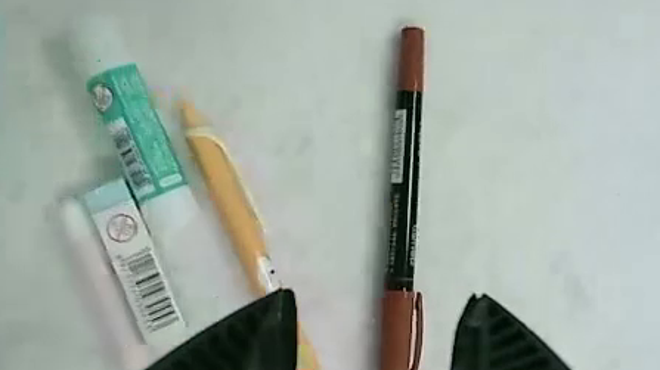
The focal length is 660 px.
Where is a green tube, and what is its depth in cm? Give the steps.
Pixel: (135, 139)
Edge pixels: (85, 18), (179, 229)
Size in pixels = sqrt((179 - 85)^2 + (229 - 18)^2) = 231 px
Actual size ≈ 9.1 cm
Distance = focal length * actual size / size in pixels = 660 * 9.1 / 231 = 26.0 cm
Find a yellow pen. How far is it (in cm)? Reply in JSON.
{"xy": [257, 274], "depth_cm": 25.9}
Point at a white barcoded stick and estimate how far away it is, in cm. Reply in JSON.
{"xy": [123, 269], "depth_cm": 25.6}
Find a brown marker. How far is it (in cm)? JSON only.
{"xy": [402, 210], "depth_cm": 26.6}
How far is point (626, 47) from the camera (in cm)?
28.3
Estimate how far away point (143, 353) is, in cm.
25.7
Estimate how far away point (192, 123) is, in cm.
26.3
